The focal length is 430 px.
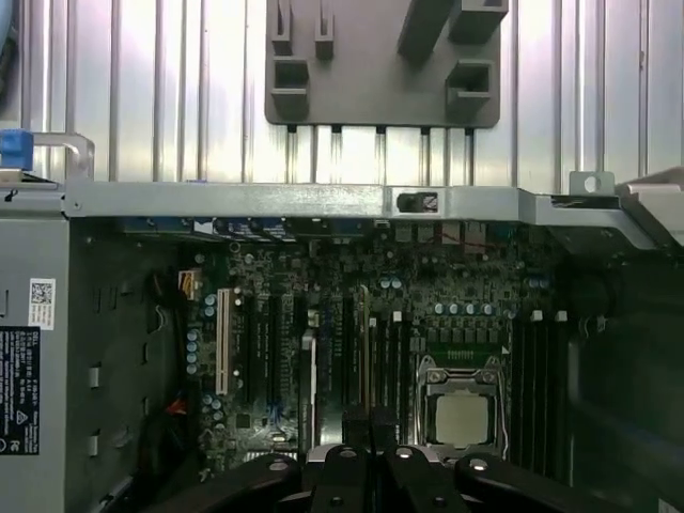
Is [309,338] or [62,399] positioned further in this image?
[309,338]

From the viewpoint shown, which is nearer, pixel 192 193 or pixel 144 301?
pixel 192 193

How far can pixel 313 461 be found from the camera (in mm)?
110

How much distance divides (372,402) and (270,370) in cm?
8.9

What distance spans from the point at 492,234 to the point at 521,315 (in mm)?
73

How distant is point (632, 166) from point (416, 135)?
19.7 cm

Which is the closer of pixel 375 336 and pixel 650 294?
pixel 650 294

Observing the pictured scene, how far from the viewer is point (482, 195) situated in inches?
8.17

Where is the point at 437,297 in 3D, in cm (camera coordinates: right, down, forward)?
(8.2, 2.9, 35.8)

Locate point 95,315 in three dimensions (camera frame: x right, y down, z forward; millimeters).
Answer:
(-137, 30, 235)

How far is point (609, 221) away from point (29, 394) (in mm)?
312

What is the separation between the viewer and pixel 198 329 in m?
0.35

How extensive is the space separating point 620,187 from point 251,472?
23.1 centimetres

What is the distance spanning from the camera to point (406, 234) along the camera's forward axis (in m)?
0.34

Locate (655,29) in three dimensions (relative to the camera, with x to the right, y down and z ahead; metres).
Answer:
(0.286, -0.211, 0.380)

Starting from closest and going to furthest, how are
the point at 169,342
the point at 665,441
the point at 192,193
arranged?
the point at 192,193, the point at 665,441, the point at 169,342

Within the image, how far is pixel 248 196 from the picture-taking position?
0.675 feet

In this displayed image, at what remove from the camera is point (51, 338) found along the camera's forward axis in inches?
8.25

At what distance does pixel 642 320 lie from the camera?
0.27 metres

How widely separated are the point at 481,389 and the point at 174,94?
0.37m

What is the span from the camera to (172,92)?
14.78 inches

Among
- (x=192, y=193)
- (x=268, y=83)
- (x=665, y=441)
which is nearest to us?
(x=192, y=193)

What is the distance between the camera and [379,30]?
0.37 m
